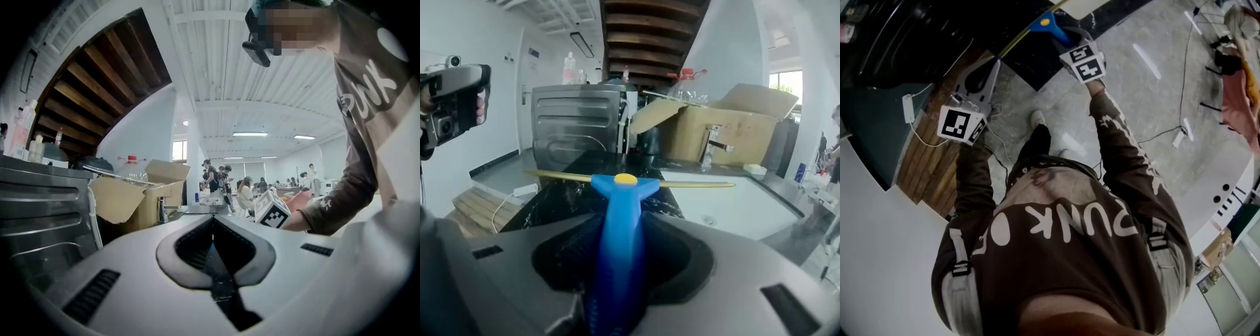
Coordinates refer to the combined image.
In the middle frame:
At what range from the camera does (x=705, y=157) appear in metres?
0.464

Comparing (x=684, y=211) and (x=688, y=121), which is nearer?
(x=684, y=211)

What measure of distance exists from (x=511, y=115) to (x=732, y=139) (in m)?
2.436

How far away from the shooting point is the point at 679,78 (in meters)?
0.571

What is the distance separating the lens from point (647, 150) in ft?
4.752

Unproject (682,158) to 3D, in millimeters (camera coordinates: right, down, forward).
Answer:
(250, -43, 561)

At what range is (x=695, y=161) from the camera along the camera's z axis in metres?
0.524

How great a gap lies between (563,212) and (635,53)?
2.246 metres

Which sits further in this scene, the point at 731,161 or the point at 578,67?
the point at 578,67

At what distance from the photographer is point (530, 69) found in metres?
1.310

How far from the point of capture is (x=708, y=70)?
1084mm

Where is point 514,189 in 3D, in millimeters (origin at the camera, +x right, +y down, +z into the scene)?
(-1080, 236, 901)

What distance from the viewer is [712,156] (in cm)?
45.5

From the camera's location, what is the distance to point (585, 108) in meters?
0.534

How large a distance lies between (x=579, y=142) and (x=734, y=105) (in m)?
1.095

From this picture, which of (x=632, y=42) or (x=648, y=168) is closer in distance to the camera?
(x=648, y=168)

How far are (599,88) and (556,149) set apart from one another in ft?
1.312
